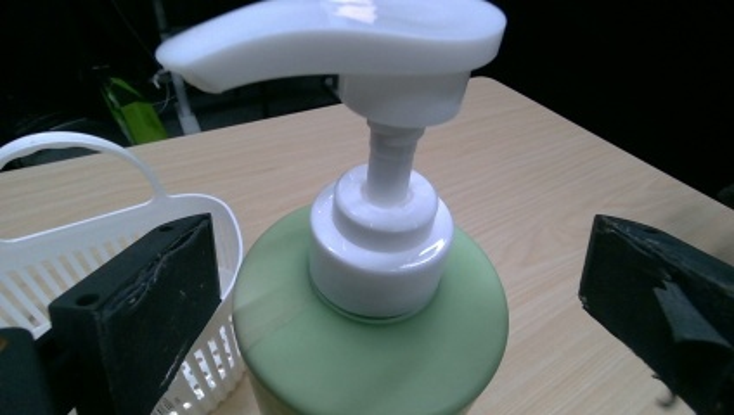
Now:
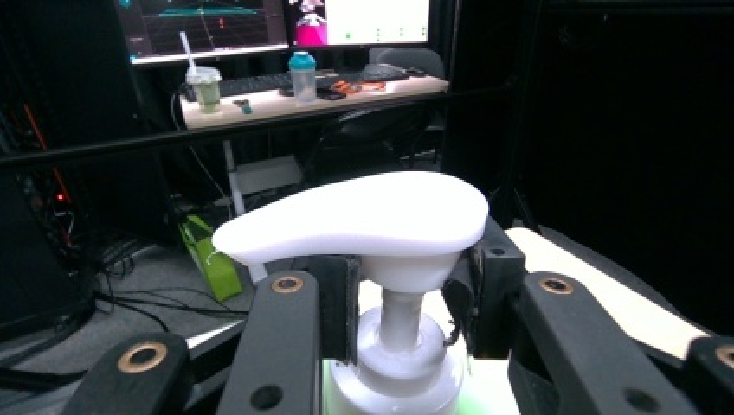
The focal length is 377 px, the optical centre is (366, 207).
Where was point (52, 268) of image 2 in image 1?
out of view
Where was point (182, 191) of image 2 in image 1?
[108, 59]
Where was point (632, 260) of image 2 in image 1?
hidden
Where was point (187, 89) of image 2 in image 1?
out of view
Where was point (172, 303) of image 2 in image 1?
hidden
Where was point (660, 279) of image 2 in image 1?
hidden
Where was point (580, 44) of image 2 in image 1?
out of view
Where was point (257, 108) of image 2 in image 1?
out of view
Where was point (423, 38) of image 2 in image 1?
out of view
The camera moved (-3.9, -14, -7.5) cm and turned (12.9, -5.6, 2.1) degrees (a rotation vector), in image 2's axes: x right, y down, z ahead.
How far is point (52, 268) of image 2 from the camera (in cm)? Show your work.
Same point in image 1: out of view, so can't triangulate
Estimated depth: about 128.9 cm
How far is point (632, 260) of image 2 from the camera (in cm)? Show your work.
Same point in image 1: hidden, so can't triangulate
Estimated depth: about 127.7 cm
